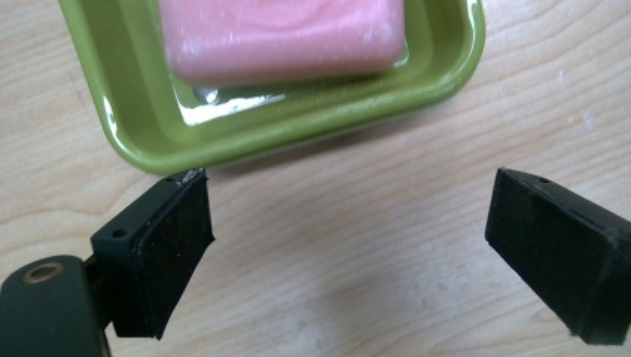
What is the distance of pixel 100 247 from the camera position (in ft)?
0.194

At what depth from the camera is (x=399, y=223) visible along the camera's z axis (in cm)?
14.4

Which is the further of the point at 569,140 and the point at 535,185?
the point at 569,140

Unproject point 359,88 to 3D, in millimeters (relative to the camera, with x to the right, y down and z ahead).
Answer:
(17, -35, 126)

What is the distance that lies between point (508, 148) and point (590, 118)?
3.6 centimetres

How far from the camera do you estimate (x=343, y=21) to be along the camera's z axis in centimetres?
9.5

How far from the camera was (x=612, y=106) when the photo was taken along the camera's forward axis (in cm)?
13.6

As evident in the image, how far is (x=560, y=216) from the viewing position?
0.062 metres

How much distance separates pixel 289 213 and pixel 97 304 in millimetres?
92

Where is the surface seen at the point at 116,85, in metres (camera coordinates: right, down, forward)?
(-0.068, -0.032, 0.109)

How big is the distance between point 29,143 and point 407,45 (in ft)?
0.561

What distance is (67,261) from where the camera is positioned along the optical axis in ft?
0.198

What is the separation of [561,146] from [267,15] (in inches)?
5.23

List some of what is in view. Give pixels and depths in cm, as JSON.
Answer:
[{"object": "pink soap bar", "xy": [283, 34], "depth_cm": 9.6}, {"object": "green soap dish", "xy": [298, 127], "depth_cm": 10.7}]

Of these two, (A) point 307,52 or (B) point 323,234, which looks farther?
(B) point 323,234

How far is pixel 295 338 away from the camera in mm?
152

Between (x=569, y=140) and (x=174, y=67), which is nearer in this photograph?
(x=174, y=67)

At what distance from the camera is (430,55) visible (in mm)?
120
